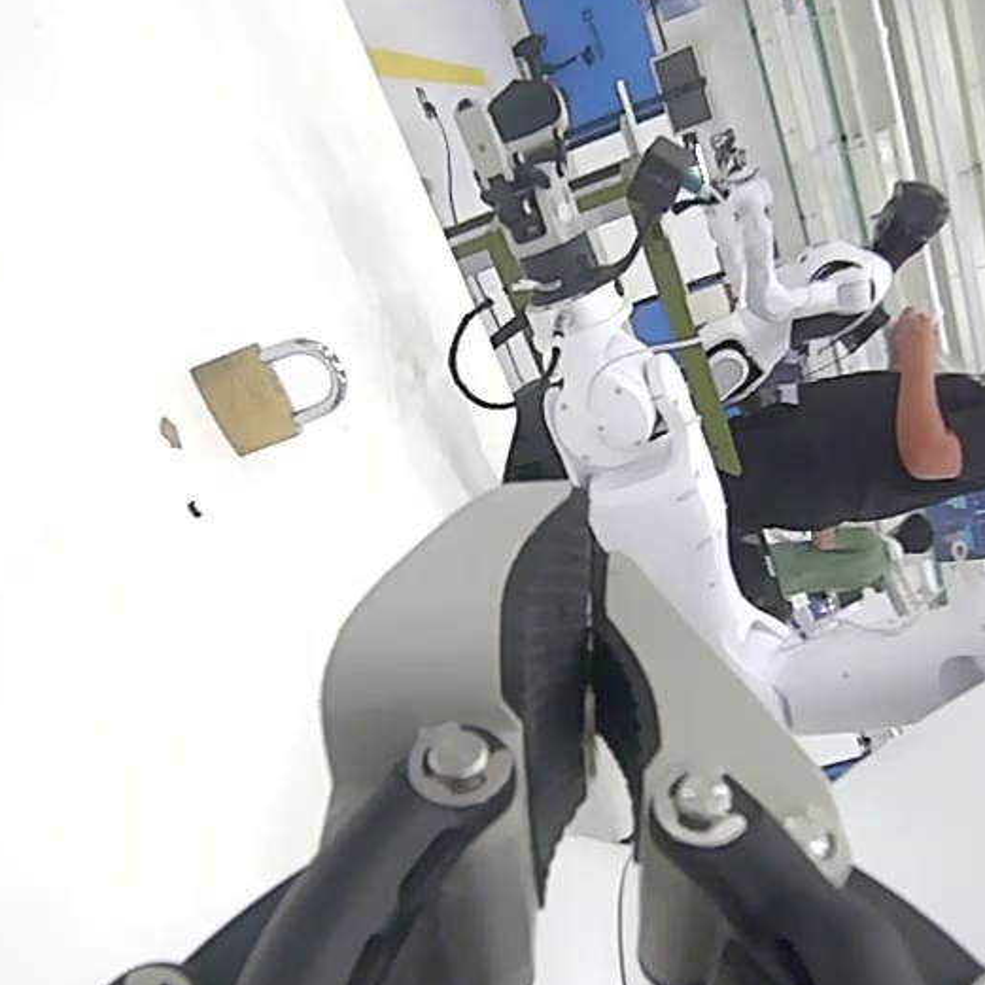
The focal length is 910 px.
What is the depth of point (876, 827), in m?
0.495
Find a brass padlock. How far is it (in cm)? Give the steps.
Pixel: (244, 390)
Edges: (257, 345), (293, 435)
Apparent size = √((293 - 257)² + (435 - 345)²) = 97 px
True size ≈ 4.2 cm
Depth = focal length · true size / apparent size = 910 · 4.2 / 97 = 39.4 cm
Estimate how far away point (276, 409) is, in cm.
40.7
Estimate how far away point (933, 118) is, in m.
5.227
